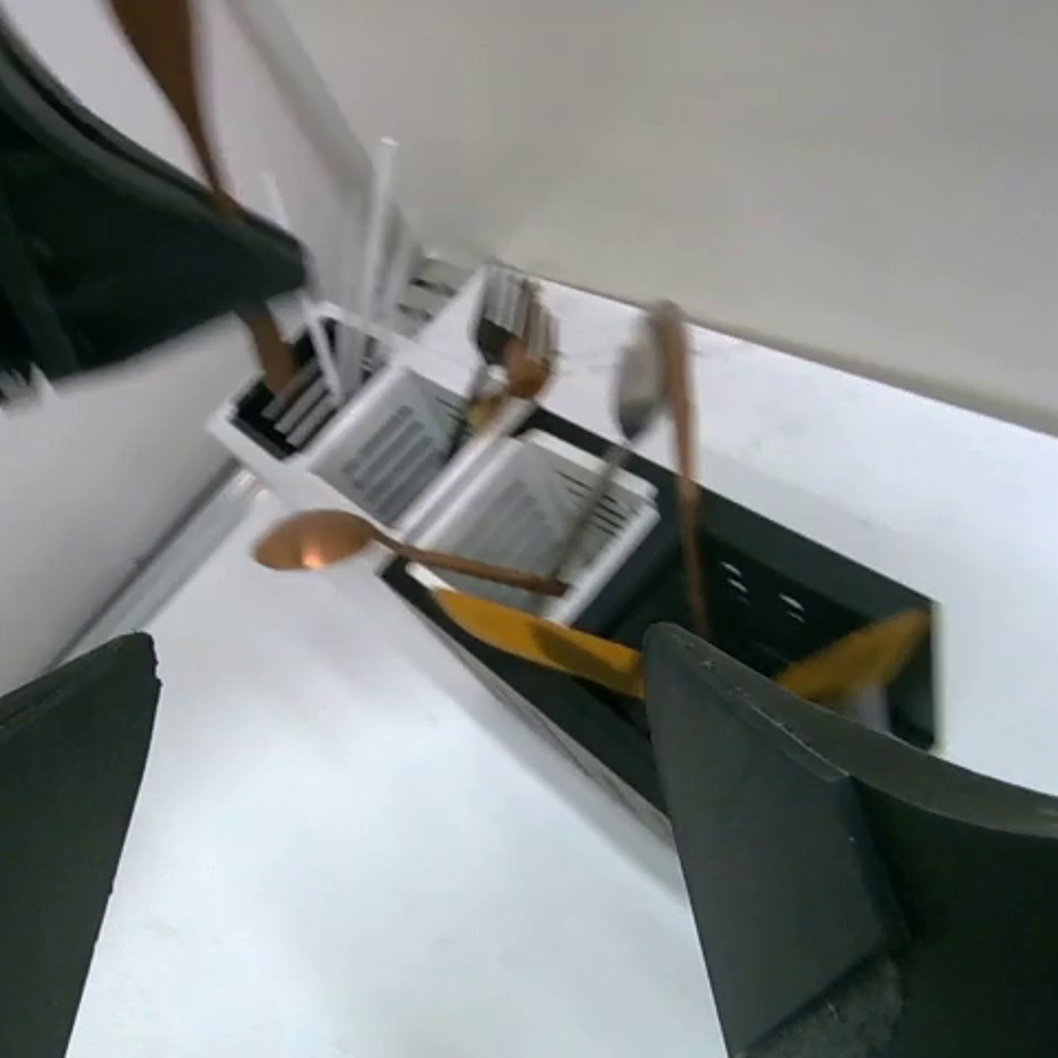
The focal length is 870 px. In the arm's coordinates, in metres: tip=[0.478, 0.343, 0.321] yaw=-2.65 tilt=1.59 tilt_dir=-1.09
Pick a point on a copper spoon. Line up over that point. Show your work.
Copper spoon: at (309, 538)
Going straight down, the gripper lands at: (717, 1009)
Offset right in the picture ≈ -0.100 m
Offset up in the picture ≈ 0.149 m
Picture right, in the arm's axes = (cos(yaw), sin(yaw)) = (cos(-2.65), sin(-2.65)) = (-0.882, -0.472)
Picture up, in the arm's axes = (-sin(yaw), cos(yaw)) = (0.472, -0.882)
Move = offset right × picture right + offset up × picture up = -0.100 × (-0.882, -0.472) + 0.149 × (0.472, -0.882) = (0.159, -0.084) m
Goal = tip + move = (0.478, 0.343) + (0.159, -0.084) = (0.637, 0.259) m
Length of the move = √(0.159² + (-0.084)²) = 0.180 m
Already lined up (within 0.02 m)? 0.180 ≥ 0.02, so no
